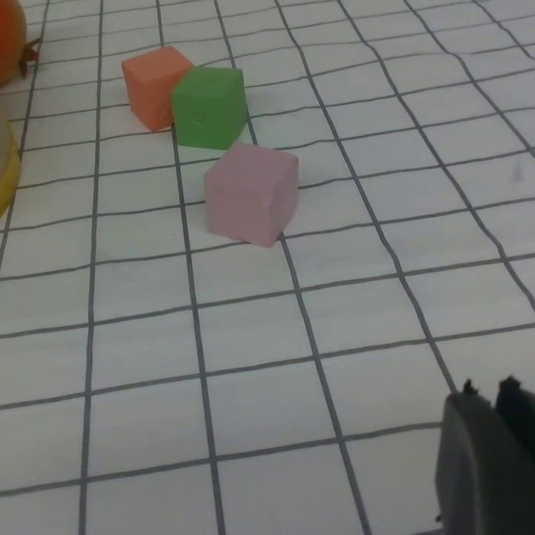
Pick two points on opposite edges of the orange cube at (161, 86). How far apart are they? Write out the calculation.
Physical size ≈ 4.6 cm
Edges: (154, 51), (170, 126)
Apparent size = sqrt((170 - 154)^2 + (126 - 51)^2) = 77 px
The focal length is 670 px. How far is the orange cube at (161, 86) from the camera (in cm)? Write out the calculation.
Distance = focal length * physical size / apparent size = 670 * 4.6 / 77 = 40.0 cm
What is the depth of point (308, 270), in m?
0.31
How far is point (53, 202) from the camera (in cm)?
37.8
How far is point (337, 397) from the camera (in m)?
0.26
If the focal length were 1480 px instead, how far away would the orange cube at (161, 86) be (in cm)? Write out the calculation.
Distance = focal length * physical size / apparent size = 1480 * 4.6 / 77 = 88.4 cm
